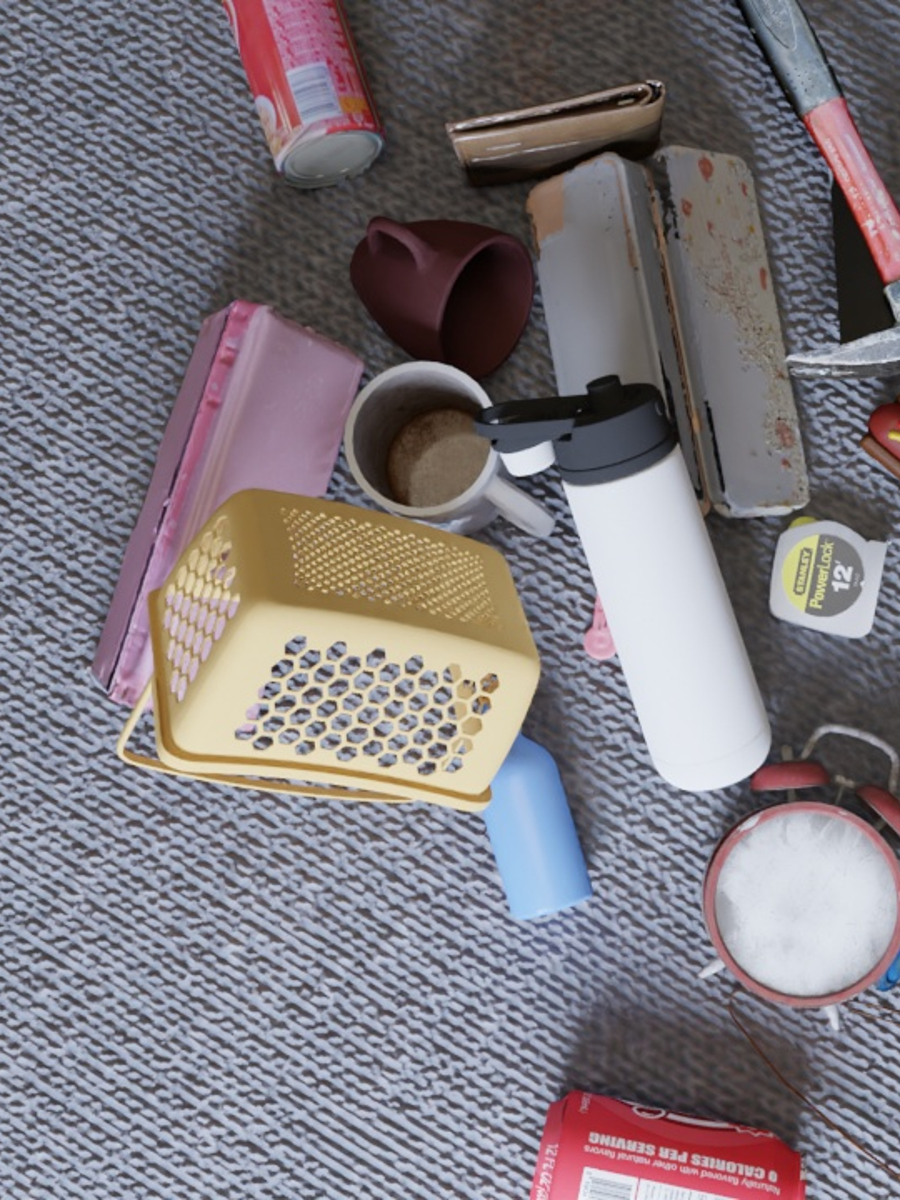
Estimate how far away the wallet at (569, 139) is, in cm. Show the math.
Edge pixels: (457, 157), (663, 114)
True size: about 12.0 cm
Apparent size = sqrt((663 - 457)^2 + (157 - 114)^2) = 210 px
Focal length: about 1530 px
Depth = focal length * true size / apparent size = 1530 * 12.0 / 210 = 87.4 cm
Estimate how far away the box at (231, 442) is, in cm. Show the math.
Edge pixels: (263, 306), (128, 707)
True size: about 24.5 cm
Apparent size = sqrt((263 - 128)^2 + (707 - 306)^2) = 423 px
Depth = focal length * true size / apparent size = 1530 * 24.5 / 423 = 88.6 cm
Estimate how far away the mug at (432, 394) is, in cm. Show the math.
Edge pixels: (356, 396), (552, 530)
True size: about 13.3 cm
Apparent size = sqrt((552 - 356)^2 + (530 - 396)^2) = 237 px
Depth = focal length * true size / apparent size = 1530 * 13.3 / 237 = 85.9 cm
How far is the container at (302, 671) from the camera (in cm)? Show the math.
Edge pixels: (150, 615), (536, 693)
True size: about 20.9 cm
Apparent size = sqrt((536 - 150)^2 + (693 - 615)^2) = 394 px
Depth = focal length * true size / apparent size = 1530 * 20.9 / 394 = 81.2 cm
